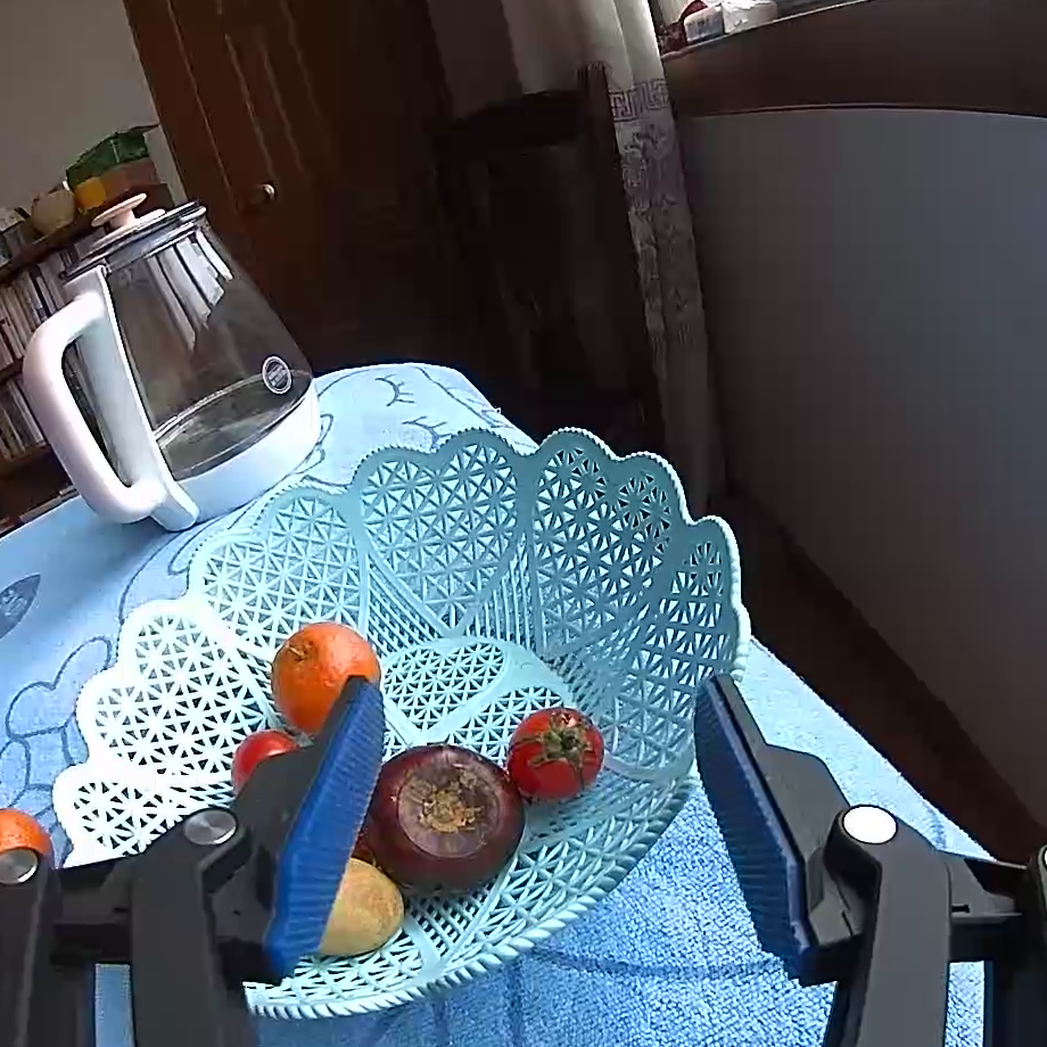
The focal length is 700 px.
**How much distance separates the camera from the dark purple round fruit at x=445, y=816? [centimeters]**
16.3cm

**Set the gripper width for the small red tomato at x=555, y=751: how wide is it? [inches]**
1.0in

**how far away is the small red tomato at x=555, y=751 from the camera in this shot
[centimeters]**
17.3cm

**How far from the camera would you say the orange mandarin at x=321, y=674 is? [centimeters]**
21.3cm

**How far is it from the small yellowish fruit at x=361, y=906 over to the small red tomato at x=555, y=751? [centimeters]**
6.3cm

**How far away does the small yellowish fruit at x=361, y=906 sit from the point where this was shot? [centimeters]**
14.0cm

